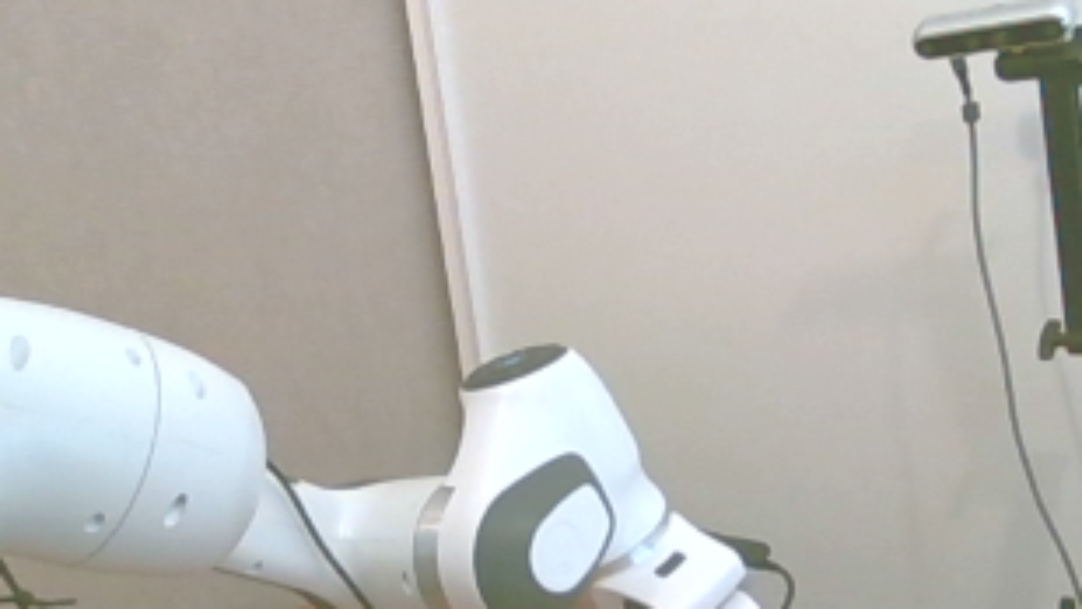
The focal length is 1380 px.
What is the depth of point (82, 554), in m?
0.58
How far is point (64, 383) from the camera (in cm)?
54.7
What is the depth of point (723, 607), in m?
0.82
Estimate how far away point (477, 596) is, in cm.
74.3
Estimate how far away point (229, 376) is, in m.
0.62
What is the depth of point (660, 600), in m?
0.81
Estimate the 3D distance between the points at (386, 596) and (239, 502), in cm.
19.7
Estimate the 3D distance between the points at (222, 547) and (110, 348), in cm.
10.4
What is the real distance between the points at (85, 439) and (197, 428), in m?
0.05
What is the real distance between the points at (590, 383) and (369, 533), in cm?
15.6
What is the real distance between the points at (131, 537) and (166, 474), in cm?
3.2
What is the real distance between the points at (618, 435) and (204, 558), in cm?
28.7
